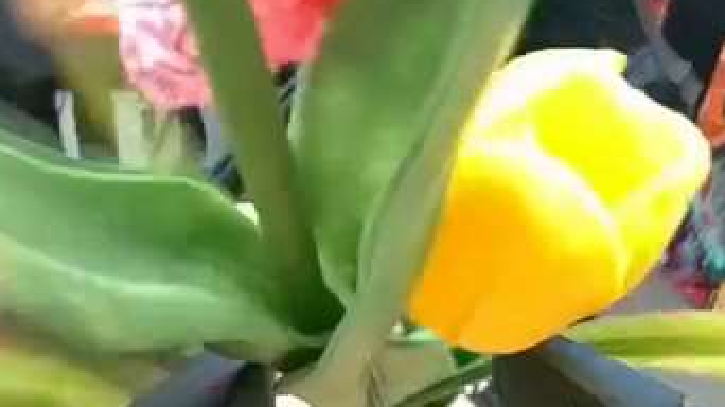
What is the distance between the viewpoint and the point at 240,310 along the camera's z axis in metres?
0.085

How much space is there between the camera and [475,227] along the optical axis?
79 mm

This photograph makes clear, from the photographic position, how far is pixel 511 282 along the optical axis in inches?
3.16

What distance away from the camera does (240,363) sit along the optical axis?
0.085 m

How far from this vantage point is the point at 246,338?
85mm

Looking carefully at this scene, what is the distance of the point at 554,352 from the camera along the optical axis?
9.1cm

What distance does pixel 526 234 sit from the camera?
0.078 m

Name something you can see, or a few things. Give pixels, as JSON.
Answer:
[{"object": "green leaves", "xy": [344, 372]}, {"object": "yellow bud", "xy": [556, 191]}]

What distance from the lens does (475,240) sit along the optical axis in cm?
8.0

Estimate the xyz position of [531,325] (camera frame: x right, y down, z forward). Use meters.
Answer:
(0.020, 0.015, 0.083)
